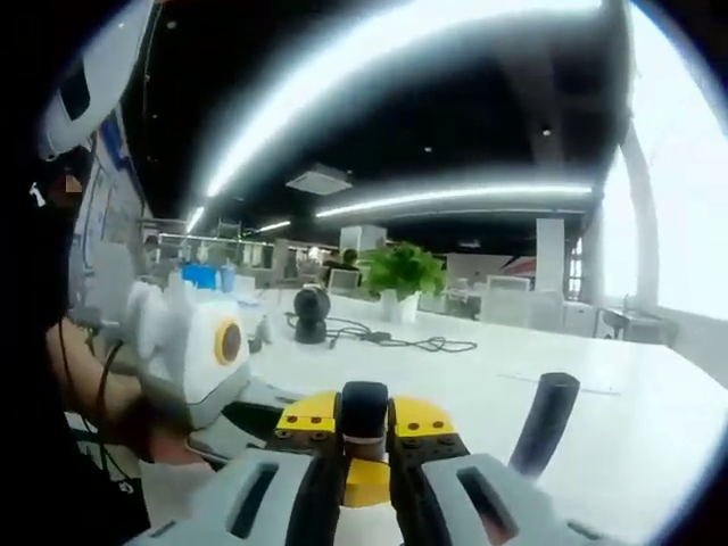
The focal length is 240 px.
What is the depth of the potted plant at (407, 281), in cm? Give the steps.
Real size ≈ 28.3 cm
Opposite edges: (370, 291), (443, 273)
Apparent size = √((443 − 370)² + (291 − 273)²) = 75 px
Distance = focal length × real size / apparent size = 240 × 28.3 / 75 = 90.6 cm
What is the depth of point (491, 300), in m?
1.563
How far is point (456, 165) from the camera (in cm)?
293.4
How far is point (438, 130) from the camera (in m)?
2.264
